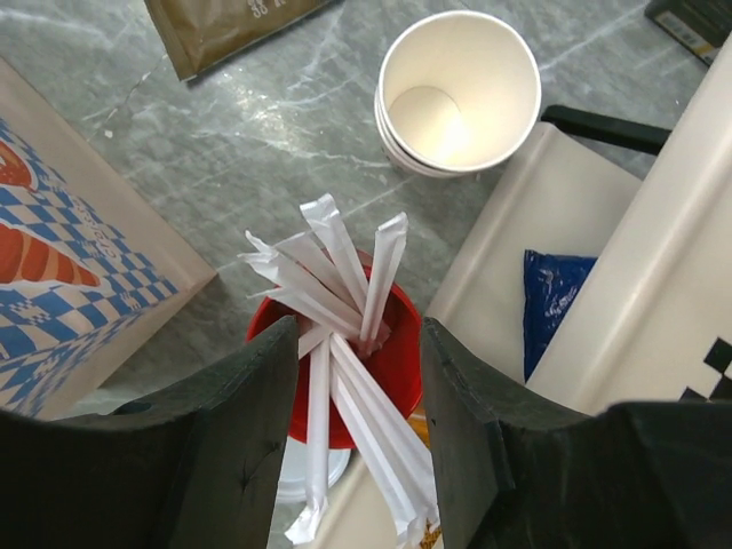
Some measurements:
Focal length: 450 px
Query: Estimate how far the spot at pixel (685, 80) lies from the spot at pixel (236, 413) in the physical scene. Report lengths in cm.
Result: approximately 48.2 cm
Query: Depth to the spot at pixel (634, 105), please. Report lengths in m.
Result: approximately 0.400 m
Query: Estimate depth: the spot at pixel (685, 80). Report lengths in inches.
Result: approximately 15.7 in
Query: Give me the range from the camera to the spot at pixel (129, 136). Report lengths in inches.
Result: approximately 14.6 in
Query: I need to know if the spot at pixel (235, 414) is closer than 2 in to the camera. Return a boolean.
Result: false
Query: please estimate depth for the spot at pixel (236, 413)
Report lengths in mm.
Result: approximately 85 mm
